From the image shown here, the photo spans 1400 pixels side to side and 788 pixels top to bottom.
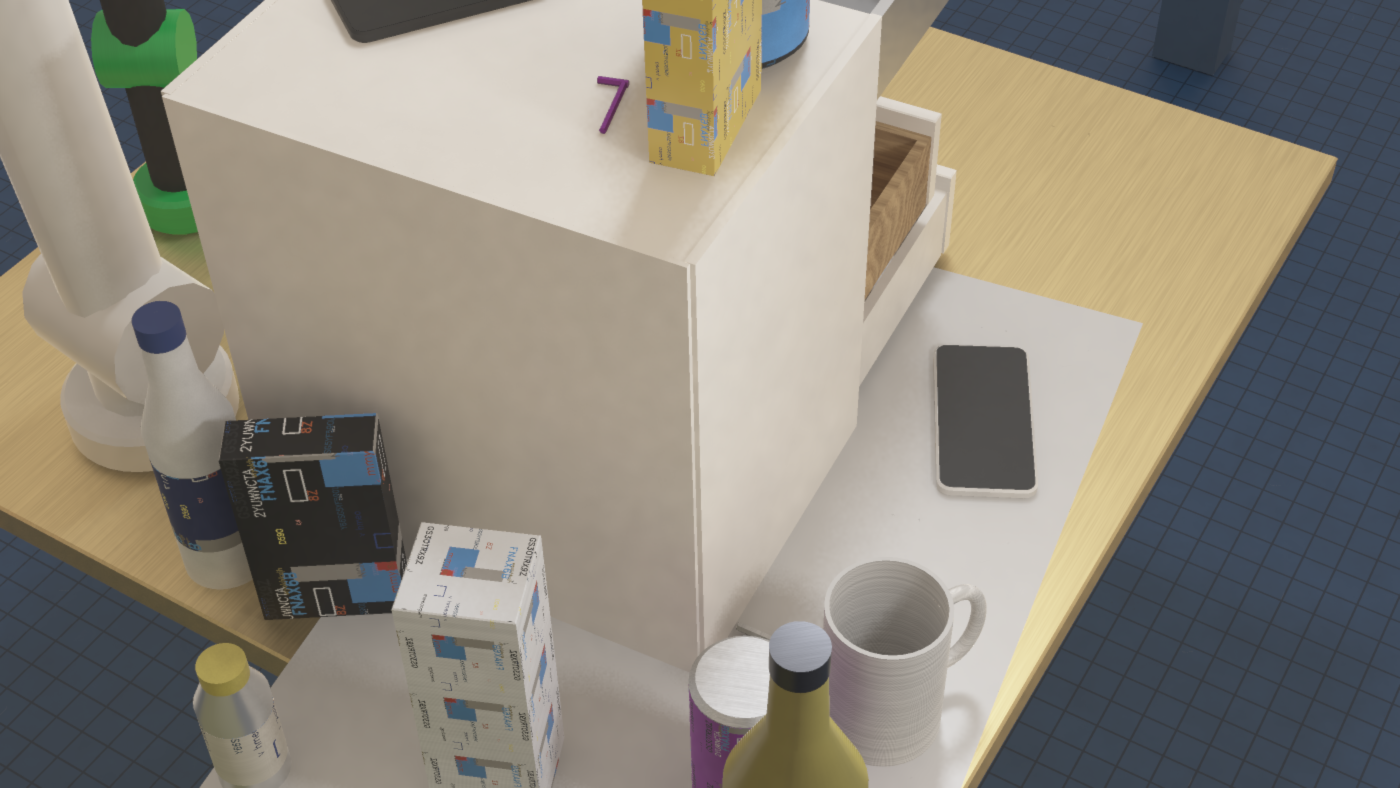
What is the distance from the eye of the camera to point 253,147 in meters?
1.115

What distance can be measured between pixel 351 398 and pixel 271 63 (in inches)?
8.86

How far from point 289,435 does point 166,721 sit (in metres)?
0.882

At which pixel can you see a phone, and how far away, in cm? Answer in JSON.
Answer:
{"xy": [984, 422], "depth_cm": 141.6}

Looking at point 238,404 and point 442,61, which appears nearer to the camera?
point 442,61

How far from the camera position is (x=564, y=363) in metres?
1.114

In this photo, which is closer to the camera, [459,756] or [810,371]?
[459,756]

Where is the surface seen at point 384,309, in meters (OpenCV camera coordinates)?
(-0.191, -0.051, 1.161)

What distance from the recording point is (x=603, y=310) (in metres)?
1.066

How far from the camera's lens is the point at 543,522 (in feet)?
4.050

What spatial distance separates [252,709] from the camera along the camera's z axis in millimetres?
1157

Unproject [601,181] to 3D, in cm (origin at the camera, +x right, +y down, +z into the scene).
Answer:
(-5.5, -11.8, 106.2)

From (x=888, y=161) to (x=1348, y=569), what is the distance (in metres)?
0.944

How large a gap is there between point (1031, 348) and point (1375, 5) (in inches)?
64.35

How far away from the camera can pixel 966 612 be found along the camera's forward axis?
1.304 metres

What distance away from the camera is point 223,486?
4.143 ft

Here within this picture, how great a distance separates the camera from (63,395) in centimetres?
141.5

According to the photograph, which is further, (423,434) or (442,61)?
(423,434)
